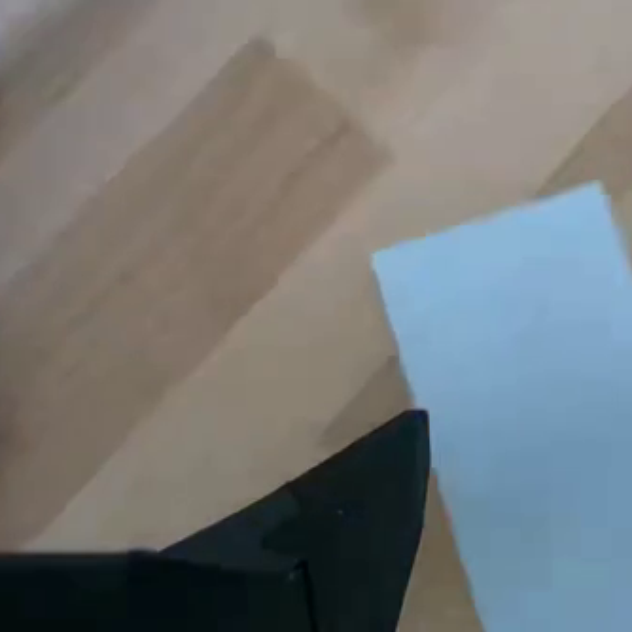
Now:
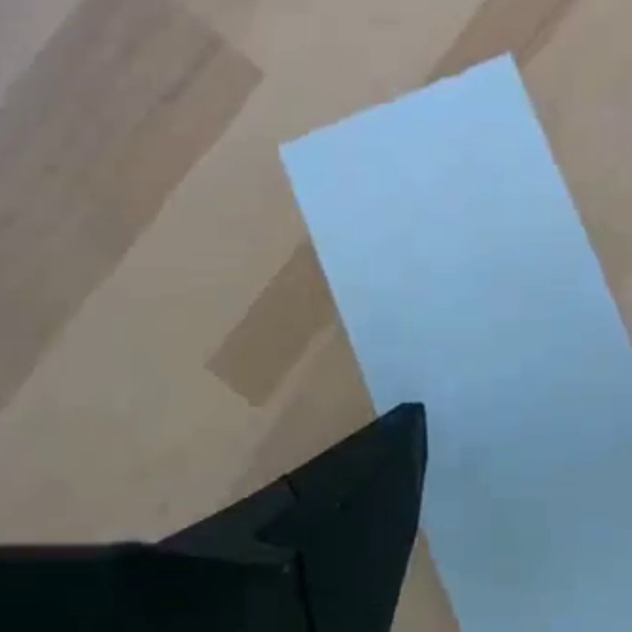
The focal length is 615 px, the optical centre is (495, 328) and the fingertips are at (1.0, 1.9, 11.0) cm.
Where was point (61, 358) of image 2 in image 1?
[161, 426]
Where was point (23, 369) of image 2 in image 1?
[123, 434]
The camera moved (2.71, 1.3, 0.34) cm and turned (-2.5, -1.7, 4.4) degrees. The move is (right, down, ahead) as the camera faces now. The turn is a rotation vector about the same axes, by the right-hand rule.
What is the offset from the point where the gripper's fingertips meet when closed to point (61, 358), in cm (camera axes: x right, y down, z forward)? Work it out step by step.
Same point in image 1: (161, 426)
Lens distortion: small
Corrected for the turn = (161, 426) rotated by (2.5, 1.7, -4.4) degrees = (194, 421)
Disparity in x = 194 - 61 = 133 px
Pixels from centre = 194 - 495 = -301 px
Depth = (focal length * move right - pixels from centre * move ahead) / disparity = (615 * 2.71 - (-301) * 0.34) / 133 = (1666.65 - (-102.34)) / 133 = 1768.99 / 133 = 13.3 cm
Right of the camera = (x - centre x) * depth / focal length = (61 - 495) * 13.3 / 615 = -9.4 cm
Down from the camera = (y - centre y) * depth / focal length = (358 - 328) * 13.3 / 615 = 0.6 cm
Offset = (right, down, depth) - fingertips = (-9.4, 0.6, 13.3) - (1.0, 1.9, 11.0) = (-10.4, -1.3, 2.3) cm
Between the fingers? no
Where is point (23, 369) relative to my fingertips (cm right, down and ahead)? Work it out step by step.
Same point in image 1: (123, 434)
Lens distortion: small
Corrected for the turn = (123, 434) rotated by (2.5, 1.7, -4.4) degrees = (158, 432)
Disparity in x = 158 - 23 = 135 px
Pixels from centre = 158 - 495 = -337 px
Depth = (focal length * move right - pixels from centre * move ahead) / disparity = (615 * 2.71 - (-337) * 0.34) / 135 = (1666.65 - (-114.58)) / 135 = 1781.23 / 135 = 13.2 cm
Right of the camera ~ -10.3 cm
Down from the camera ~ 0.9 cm
Offset = (right, down, depth) - fingertips = (-10.3, 0.9, 13.2) - (1.0, 1.9, 11.0) = (-11.3, -1.0, 2.2) cm
Between the fingers? no
